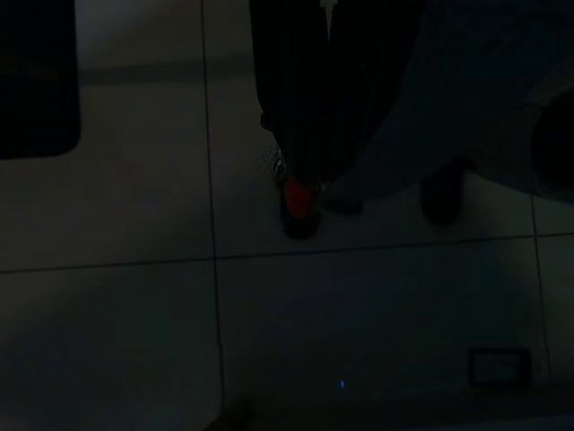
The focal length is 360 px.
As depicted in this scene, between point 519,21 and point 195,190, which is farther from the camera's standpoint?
point 195,190

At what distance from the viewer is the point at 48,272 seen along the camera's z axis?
0.622 m

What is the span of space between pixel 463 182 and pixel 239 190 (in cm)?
40.9

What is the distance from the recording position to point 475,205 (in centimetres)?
64.9

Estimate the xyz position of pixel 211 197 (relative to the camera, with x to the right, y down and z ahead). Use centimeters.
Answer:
(-13.2, -4.5, 63.8)

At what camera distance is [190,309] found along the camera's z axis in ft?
2.059

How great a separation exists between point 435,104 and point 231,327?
1.990ft

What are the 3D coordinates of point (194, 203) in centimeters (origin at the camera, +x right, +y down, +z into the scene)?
(-16.2, -3.3, 63.7)

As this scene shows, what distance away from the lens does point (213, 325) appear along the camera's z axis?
2.066ft

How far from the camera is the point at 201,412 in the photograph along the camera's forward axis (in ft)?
2.049

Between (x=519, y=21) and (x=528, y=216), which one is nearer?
(x=519, y=21)

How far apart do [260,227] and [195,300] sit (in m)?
0.171

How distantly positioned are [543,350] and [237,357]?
21.86 inches

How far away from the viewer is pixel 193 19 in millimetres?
646

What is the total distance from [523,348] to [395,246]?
29.8cm

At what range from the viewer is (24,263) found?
623 mm

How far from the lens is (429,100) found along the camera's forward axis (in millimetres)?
77

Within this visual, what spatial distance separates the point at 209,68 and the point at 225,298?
16.32 inches

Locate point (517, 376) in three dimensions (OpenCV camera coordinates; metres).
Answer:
(0.420, 0.278, 0.634)

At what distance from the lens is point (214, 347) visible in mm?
630
